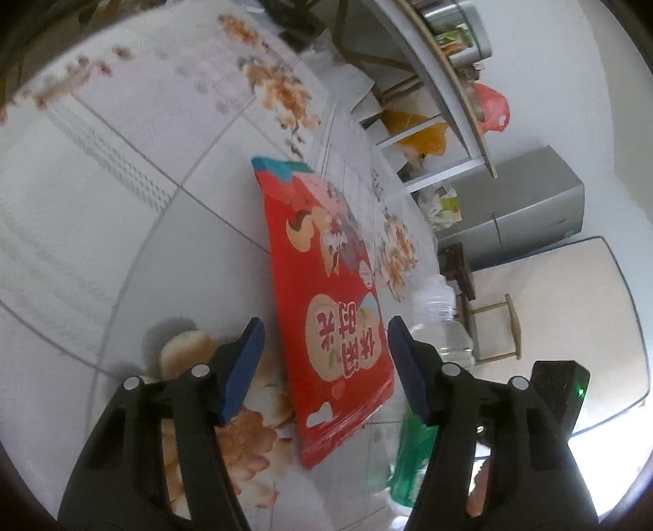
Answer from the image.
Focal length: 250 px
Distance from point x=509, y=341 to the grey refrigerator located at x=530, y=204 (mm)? 990 millimeters
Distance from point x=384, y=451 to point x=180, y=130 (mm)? 291 millimeters
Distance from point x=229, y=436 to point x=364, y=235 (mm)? 226 millimeters
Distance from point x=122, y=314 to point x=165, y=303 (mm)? 21 millimeters
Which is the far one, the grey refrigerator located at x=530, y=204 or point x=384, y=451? The grey refrigerator located at x=530, y=204
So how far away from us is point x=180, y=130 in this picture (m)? 0.115 meters
